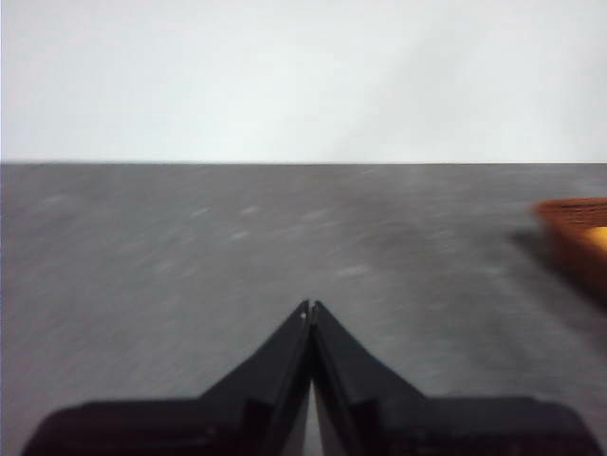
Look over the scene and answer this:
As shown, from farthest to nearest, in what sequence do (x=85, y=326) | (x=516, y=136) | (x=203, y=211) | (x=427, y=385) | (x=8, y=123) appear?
(x=516, y=136) > (x=8, y=123) > (x=203, y=211) > (x=85, y=326) > (x=427, y=385)

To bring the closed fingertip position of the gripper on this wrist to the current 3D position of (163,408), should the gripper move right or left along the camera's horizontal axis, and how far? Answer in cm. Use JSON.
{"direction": "left", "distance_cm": 1.9}

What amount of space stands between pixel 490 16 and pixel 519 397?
2.589ft

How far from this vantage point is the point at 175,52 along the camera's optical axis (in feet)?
2.087

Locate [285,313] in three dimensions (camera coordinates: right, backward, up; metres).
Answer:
(-0.023, -0.391, -0.077)

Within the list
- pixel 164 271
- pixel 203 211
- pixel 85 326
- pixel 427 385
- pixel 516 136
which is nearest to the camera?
pixel 427 385

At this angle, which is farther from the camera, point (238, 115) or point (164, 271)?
point (238, 115)

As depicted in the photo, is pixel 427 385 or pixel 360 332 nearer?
pixel 427 385

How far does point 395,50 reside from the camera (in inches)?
27.50

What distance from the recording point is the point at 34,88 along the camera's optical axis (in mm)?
620

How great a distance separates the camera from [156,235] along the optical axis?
1.640ft

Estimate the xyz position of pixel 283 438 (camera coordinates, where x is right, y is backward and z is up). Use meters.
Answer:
(-0.005, -0.085, -0.041)

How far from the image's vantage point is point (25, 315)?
0.363 metres

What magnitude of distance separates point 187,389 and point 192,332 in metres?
0.060

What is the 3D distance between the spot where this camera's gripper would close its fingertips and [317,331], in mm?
24

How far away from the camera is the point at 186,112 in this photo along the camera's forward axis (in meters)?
0.676

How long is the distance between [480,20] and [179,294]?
2.096ft

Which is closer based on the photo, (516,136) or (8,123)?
(8,123)

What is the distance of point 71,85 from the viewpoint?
628 millimetres

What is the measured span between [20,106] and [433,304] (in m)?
0.630

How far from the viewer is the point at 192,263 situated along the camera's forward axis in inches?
17.79

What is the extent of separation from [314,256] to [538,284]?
243 millimetres

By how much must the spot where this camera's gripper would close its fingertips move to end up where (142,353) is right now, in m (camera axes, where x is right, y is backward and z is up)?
(-0.130, -0.202, -0.070)

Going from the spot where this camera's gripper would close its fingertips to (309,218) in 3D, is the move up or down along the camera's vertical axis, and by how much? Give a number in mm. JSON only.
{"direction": "up", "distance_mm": 40}

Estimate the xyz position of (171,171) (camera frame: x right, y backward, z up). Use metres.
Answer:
(-0.220, -0.680, 0.090)

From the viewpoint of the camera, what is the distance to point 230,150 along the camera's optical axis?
71.8 cm

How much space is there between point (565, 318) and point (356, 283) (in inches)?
7.93
